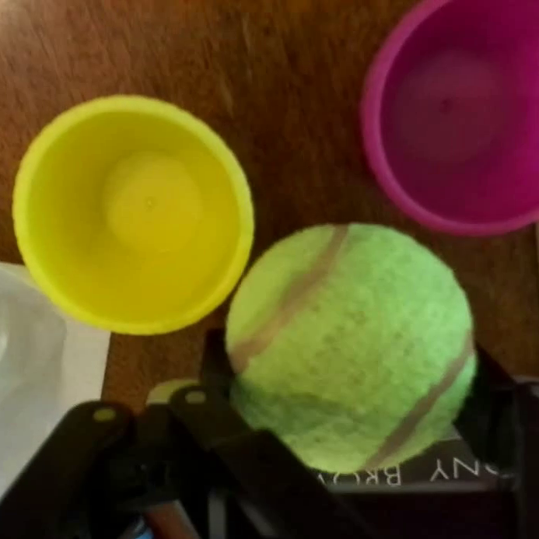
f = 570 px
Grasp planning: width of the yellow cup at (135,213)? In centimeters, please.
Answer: Just about 5.9 cm.
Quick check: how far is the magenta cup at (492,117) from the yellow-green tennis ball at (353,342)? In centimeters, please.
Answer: The distance is about 8.6 cm.
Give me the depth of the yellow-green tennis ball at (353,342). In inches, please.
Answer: Looks like 4.8 in.
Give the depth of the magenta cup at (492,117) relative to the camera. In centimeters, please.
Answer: About 16.2 cm.
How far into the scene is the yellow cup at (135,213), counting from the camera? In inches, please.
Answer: It's about 6.7 in away.
